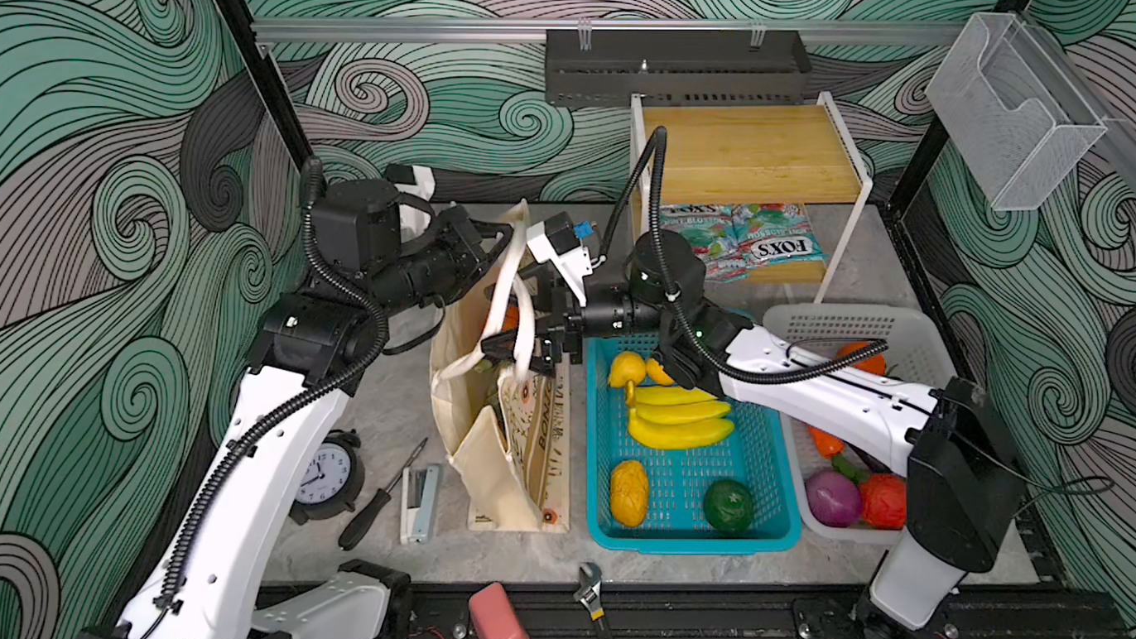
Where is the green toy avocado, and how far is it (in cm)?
(728, 504), 80.5 cm
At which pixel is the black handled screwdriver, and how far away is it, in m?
(377, 503), 0.845 m
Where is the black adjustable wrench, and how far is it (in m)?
(589, 590), 0.775 m
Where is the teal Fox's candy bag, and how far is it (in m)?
(762, 233), 0.932 m
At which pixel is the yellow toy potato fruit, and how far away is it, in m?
(630, 490), 0.819 m
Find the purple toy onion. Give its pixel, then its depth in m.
(834, 499), 0.797 m
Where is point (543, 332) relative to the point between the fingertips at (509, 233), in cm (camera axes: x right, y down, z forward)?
4.5, 9.8, -10.2
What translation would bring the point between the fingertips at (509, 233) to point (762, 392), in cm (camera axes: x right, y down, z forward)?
24.9, 15.2, -12.0
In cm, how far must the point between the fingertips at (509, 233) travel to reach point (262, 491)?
35.2
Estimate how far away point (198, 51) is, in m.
0.875
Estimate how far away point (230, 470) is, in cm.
40.9
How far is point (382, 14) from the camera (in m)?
0.962
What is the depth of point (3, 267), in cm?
58.3
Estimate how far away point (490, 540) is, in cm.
82.9
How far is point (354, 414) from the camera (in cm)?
94.6
